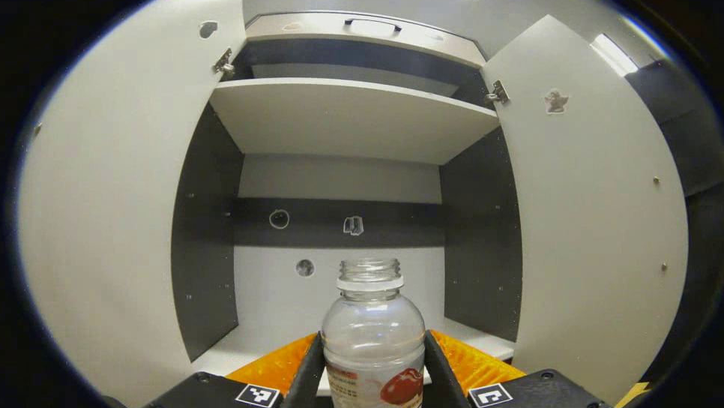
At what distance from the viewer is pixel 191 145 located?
0.241 meters

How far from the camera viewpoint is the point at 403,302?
11.7cm

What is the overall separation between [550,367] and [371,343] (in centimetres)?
29.8

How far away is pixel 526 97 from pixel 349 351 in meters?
0.414

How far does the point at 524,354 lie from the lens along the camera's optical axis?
0.724 ft

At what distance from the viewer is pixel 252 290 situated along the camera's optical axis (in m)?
0.423

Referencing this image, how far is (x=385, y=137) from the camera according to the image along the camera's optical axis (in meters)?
0.442

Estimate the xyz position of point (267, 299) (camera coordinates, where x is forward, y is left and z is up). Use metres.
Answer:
(0.425, 0.197, -0.215)

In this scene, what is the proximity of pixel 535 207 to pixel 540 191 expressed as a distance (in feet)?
0.086

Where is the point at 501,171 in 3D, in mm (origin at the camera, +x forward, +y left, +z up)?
(349, -231, 67)

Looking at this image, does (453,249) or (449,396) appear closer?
(449,396)

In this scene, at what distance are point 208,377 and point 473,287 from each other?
0.457 metres

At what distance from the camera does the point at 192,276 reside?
0.247 metres

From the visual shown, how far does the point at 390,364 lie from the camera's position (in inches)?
3.68

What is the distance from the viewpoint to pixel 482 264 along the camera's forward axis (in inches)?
15.16

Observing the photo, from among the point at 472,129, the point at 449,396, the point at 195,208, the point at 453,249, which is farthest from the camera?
the point at 453,249

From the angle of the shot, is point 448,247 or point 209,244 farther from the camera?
point 448,247

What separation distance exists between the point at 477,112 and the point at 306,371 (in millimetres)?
422

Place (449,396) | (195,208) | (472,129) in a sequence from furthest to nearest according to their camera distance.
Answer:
1. (472,129)
2. (195,208)
3. (449,396)

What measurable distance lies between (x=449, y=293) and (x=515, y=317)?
0.219 meters

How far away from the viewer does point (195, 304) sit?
0.239 meters

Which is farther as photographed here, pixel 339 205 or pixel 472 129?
pixel 339 205

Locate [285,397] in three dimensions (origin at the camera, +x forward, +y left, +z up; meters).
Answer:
(0.063, 0.034, -0.087)
